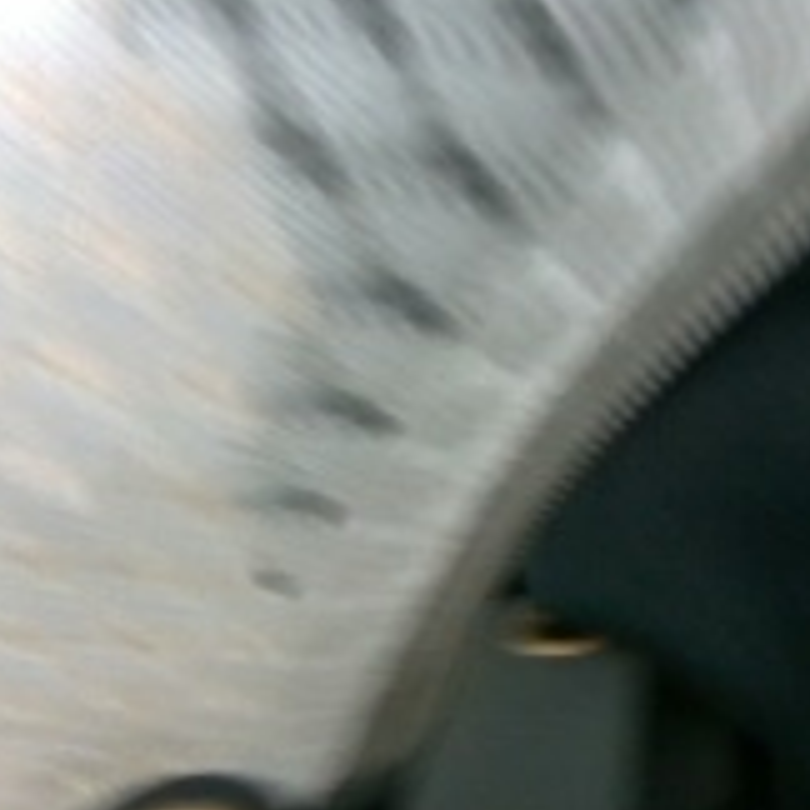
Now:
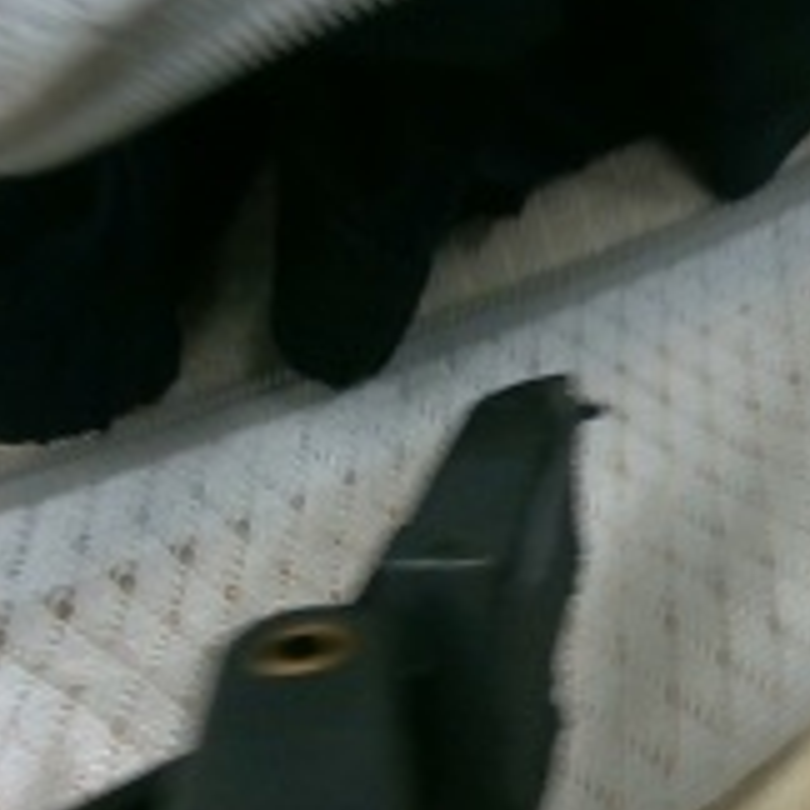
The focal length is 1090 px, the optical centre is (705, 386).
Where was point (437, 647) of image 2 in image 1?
on the gripper
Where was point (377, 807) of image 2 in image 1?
on the gripper
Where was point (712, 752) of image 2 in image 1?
out of view
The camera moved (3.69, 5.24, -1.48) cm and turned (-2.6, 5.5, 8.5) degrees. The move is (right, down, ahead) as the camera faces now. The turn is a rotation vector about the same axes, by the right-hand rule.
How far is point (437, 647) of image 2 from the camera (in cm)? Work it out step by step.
In image 1: it moves with the camera, so can't triangulate
Depth by eye ≈ 7.0 cm
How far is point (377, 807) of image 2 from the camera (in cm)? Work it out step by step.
In image 1: it moves with the camera, so can't triangulate
Depth by eye ≈ 5.4 cm
